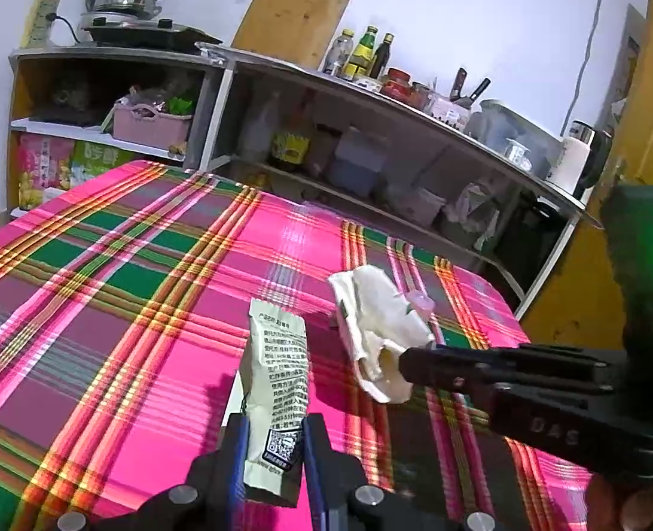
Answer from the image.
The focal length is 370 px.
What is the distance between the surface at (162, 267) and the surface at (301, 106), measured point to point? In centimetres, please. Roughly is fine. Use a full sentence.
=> The surface at (162, 267) and the surface at (301, 106) are 98 cm apart.
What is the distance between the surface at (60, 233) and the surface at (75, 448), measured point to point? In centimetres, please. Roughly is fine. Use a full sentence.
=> The surface at (60, 233) and the surface at (75, 448) are 21 cm apart.
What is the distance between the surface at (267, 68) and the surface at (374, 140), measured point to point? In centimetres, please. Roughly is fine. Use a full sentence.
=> The surface at (267, 68) and the surface at (374, 140) are 45 cm apart.
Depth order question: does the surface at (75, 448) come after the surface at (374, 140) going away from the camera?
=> No.
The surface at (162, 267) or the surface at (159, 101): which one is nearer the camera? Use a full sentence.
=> Comparing how far the surface at (162, 267) and the surface at (159, 101) are from the camera, the nearer is the surface at (162, 267).
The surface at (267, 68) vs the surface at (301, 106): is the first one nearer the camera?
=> Yes.
